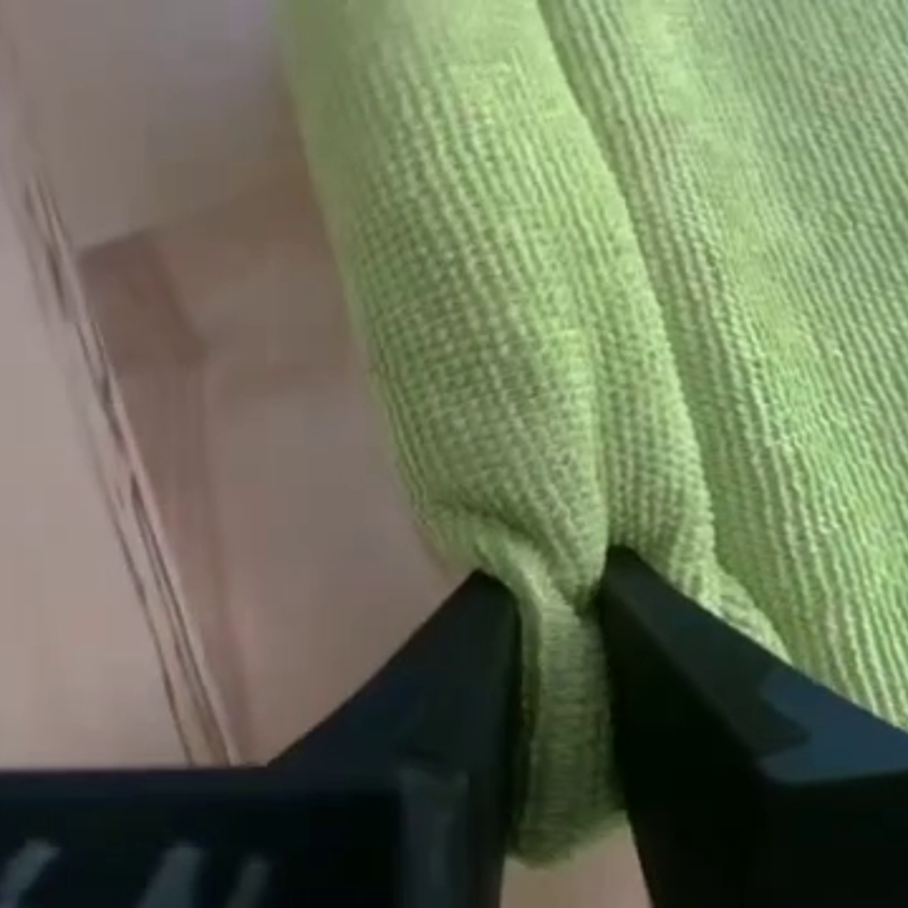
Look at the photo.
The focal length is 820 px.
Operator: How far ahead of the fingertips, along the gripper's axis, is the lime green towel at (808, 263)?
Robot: 40 mm
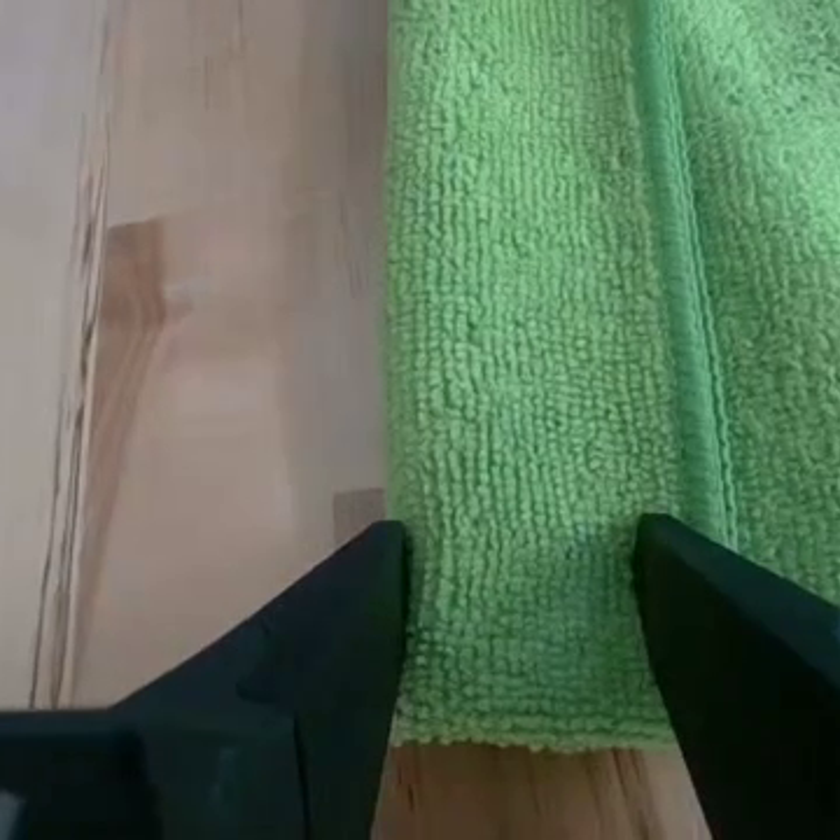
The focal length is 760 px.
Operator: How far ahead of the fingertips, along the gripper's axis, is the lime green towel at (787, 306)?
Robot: 21 mm
